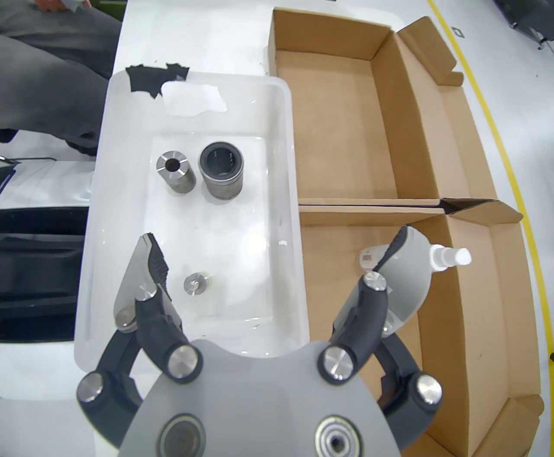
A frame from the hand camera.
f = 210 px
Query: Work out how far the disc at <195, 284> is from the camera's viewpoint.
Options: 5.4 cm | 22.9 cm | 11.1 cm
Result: 22.9 cm
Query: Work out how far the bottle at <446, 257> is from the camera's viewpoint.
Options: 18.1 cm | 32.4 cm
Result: 18.1 cm
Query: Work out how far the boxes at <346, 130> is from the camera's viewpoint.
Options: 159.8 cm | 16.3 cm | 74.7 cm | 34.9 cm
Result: 34.9 cm
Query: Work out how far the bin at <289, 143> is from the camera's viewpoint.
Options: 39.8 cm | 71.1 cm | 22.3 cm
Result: 22.3 cm
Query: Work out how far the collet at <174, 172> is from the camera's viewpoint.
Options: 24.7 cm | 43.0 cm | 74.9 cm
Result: 24.7 cm
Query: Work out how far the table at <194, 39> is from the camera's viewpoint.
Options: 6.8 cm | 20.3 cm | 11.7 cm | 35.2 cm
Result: 35.2 cm
